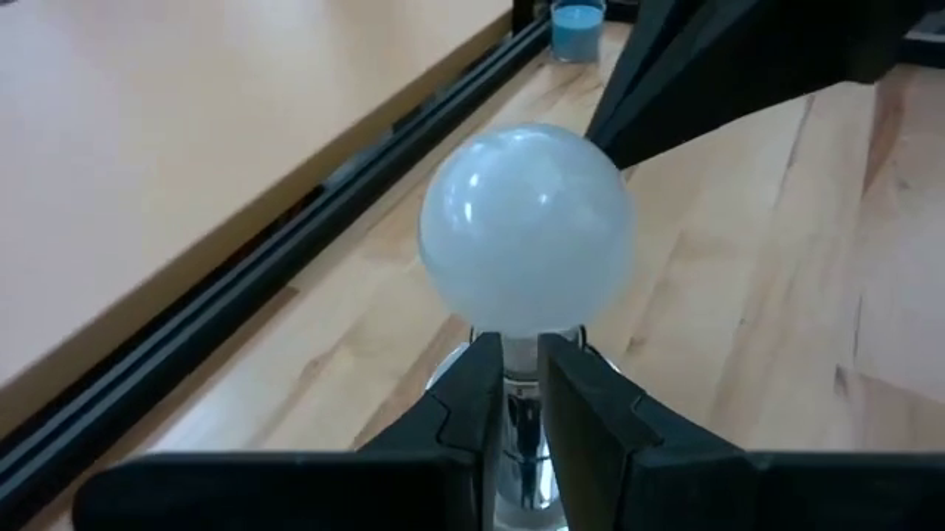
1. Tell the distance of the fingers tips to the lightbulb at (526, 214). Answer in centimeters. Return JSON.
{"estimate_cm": 3.2}
